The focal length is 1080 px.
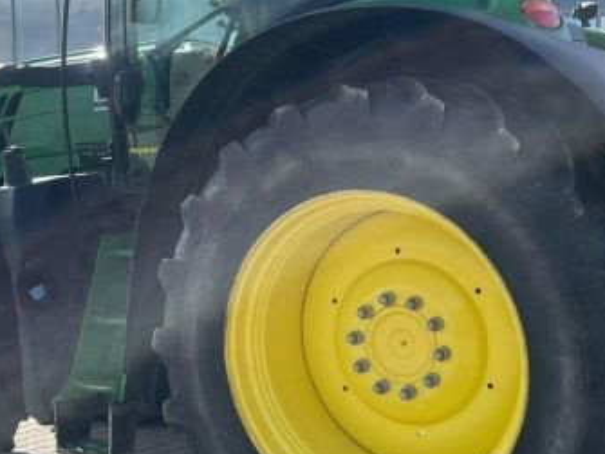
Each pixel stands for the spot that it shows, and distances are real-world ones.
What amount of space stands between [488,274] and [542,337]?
306 millimetres

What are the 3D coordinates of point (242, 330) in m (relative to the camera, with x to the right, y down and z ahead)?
(-0.19, 0.33, 3.48)

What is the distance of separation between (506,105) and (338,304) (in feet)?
2.84

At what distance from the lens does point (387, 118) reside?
3199 millimetres

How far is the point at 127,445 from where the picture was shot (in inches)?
152

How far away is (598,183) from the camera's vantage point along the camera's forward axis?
309cm

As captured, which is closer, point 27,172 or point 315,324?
point 315,324

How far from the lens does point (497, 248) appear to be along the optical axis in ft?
9.96

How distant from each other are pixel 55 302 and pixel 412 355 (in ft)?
4.95

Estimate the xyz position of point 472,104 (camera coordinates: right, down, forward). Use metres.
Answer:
(0.49, -0.36, 3.15)

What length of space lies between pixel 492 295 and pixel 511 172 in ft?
1.34

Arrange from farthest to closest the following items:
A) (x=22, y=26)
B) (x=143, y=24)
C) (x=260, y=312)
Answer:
(x=22, y=26) → (x=143, y=24) → (x=260, y=312)

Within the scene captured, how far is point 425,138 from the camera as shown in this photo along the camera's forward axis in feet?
10.3

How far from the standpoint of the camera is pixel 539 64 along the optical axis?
3.09m

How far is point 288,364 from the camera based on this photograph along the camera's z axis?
11.9 ft

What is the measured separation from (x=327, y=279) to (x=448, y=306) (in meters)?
0.45

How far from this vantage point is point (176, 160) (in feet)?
12.4

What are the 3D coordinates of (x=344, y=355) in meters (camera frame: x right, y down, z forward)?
(0.14, 0.43, 3.60)

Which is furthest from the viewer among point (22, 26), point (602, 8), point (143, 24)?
point (22, 26)

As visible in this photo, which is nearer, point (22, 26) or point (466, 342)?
point (466, 342)

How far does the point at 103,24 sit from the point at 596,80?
6.88 feet

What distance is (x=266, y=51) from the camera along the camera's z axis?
3.53 meters

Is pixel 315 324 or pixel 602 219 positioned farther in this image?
pixel 315 324
